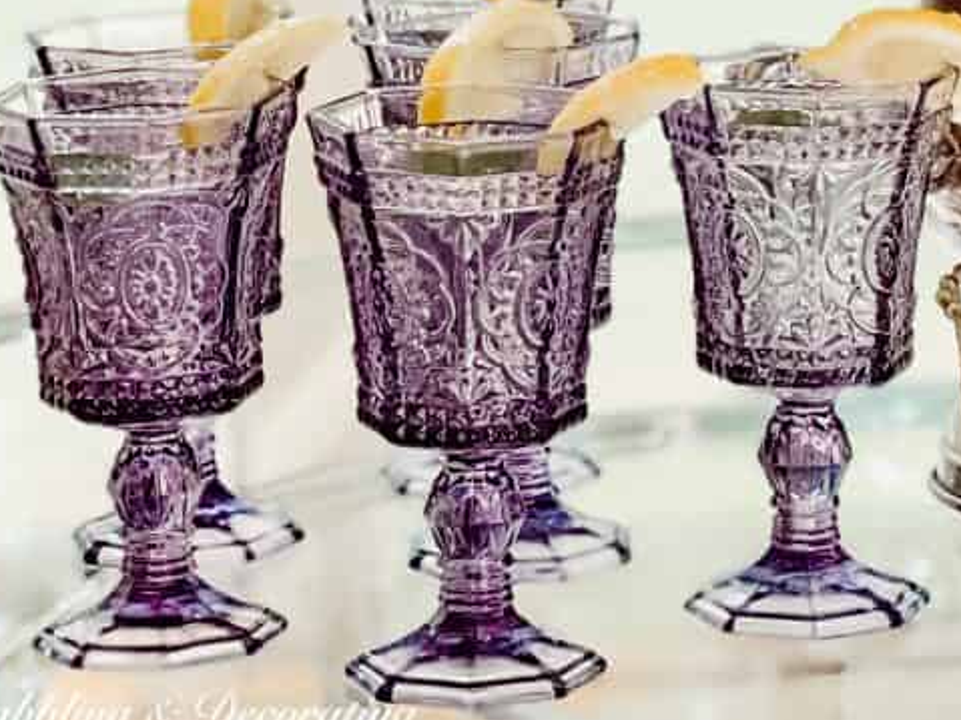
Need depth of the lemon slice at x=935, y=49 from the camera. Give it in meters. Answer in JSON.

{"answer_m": 1.24}

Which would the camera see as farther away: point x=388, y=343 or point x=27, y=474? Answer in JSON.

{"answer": "point x=27, y=474"}

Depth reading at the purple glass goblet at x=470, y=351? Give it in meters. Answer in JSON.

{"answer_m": 1.19}

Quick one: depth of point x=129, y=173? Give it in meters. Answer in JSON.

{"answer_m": 1.22}

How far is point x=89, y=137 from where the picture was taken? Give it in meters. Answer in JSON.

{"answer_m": 1.22}

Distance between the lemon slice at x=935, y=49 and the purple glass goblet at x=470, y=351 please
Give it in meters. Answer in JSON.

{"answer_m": 0.16}

